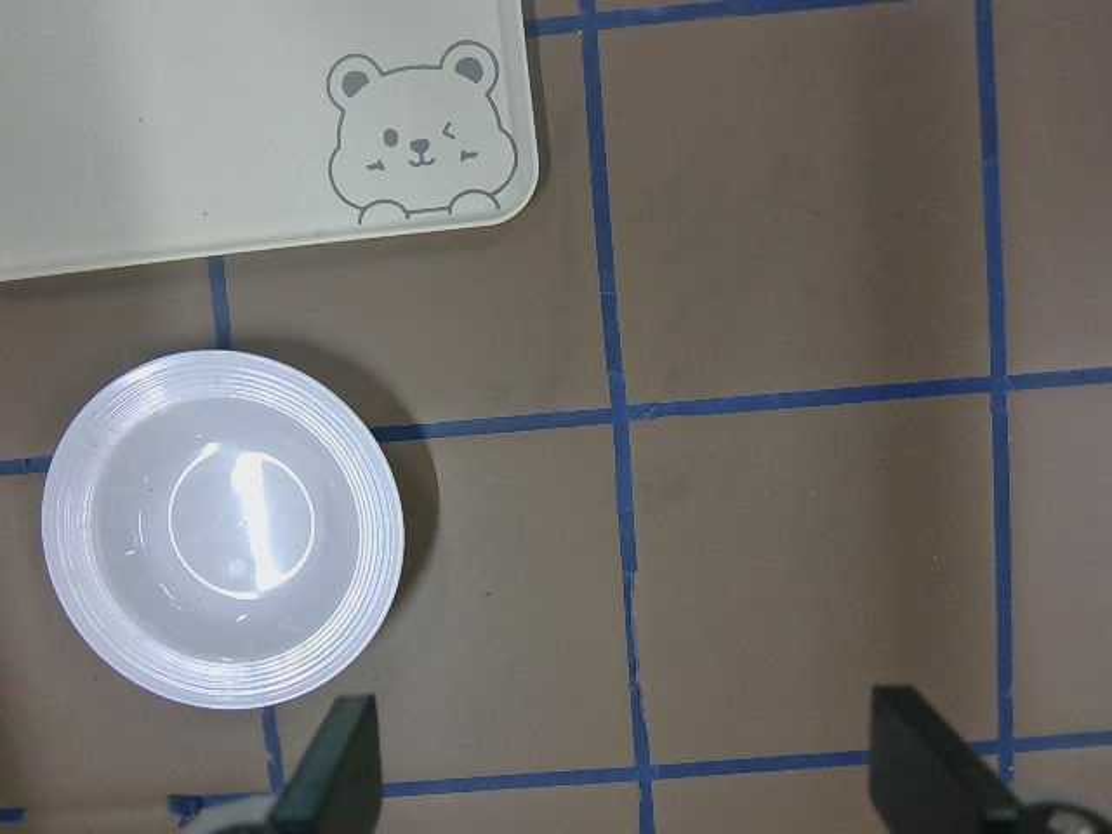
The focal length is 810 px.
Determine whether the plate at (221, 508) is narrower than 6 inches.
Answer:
no
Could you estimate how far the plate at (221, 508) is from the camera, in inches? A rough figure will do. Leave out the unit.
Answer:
20
